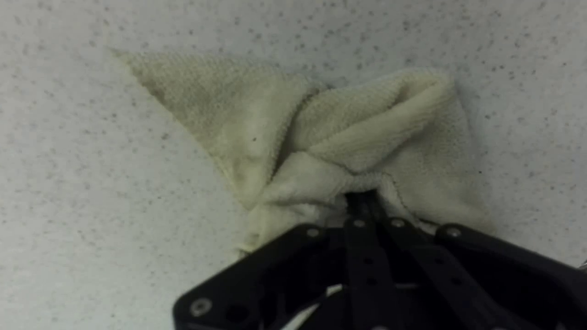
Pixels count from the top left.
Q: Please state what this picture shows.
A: The picture shows a black gripper at a crumpled, off-white cloth lying on a pale, speckled surface.
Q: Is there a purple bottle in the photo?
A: No, there is no purple bottle in the photo.
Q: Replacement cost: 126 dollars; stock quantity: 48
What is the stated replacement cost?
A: The stated replacement cost is 126 dollars.
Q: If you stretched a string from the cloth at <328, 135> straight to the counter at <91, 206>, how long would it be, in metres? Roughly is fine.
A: ~0.13 m
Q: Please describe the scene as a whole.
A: A crumpled, off-white cloth with a textured weave lies on a light, speckled surface. A black mechanical gripper extends from the bottom of the view, with its tips at the folds of the cloth.
